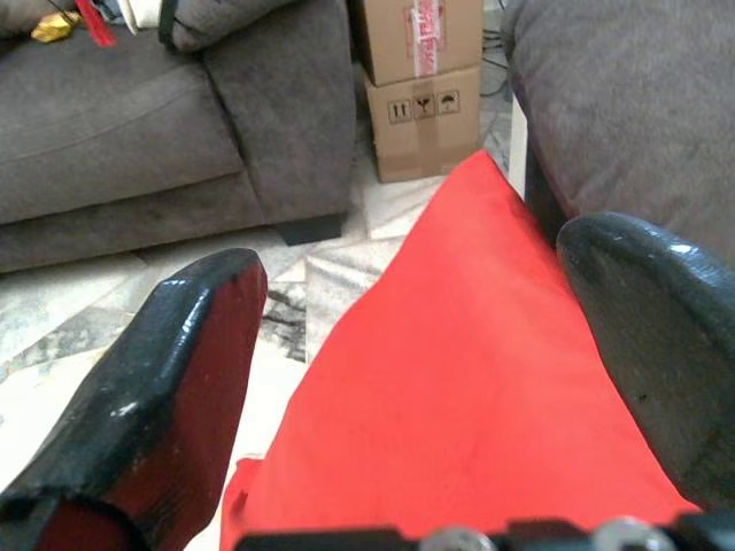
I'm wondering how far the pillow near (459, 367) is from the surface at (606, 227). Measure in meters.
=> 0.165 metres
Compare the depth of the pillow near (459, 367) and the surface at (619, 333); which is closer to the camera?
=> The surface at (619, 333)
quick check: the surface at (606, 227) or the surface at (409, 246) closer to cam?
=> The surface at (606, 227)
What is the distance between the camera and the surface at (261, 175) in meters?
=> 0.822 metres
